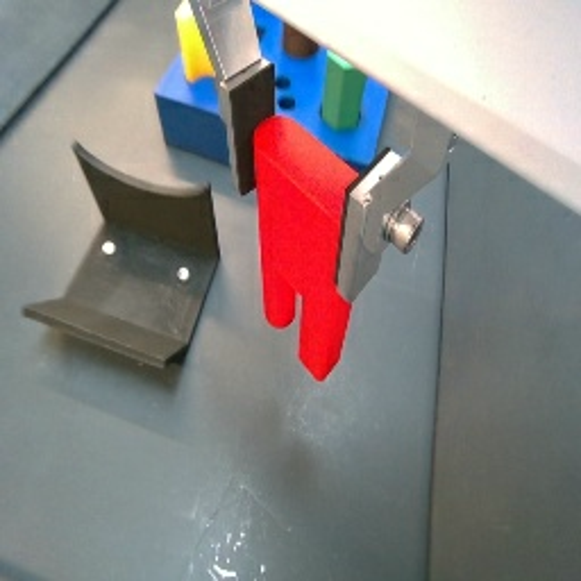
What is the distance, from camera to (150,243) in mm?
335

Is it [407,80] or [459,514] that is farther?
[459,514]

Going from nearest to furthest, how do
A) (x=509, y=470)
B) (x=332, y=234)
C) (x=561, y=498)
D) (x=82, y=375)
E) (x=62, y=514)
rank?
(x=332, y=234) < (x=561, y=498) < (x=509, y=470) < (x=62, y=514) < (x=82, y=375)

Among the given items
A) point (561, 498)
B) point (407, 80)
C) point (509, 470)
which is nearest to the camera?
point (407, 80)

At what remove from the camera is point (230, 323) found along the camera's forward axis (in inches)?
12.24

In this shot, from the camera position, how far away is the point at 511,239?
29.2 centimetres

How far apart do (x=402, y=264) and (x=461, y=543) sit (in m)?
0.184

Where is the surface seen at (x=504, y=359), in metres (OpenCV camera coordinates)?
(0.160, 0.038, 0.254)

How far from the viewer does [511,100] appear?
0.193 feet

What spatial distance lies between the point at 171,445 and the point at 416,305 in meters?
0.229

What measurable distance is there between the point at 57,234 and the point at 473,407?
1.263 feet

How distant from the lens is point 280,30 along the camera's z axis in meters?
0.413

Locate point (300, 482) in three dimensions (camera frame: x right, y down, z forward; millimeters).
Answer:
(12, 106, 260)

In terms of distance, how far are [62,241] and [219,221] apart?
15.2cm

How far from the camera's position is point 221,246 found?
0.345 metres

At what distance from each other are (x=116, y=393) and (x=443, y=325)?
0.276 meters

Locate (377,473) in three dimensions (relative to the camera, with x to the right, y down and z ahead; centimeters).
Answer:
(7.0, 10.3, 26.4)

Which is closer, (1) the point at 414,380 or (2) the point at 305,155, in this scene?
(2) the point at 305,155

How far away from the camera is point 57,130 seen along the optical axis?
405 millimetres

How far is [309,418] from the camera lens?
0.916 feet

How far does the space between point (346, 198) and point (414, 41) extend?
43 mm

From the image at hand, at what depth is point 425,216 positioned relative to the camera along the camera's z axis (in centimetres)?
36.9

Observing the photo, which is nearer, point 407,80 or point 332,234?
point 407,80
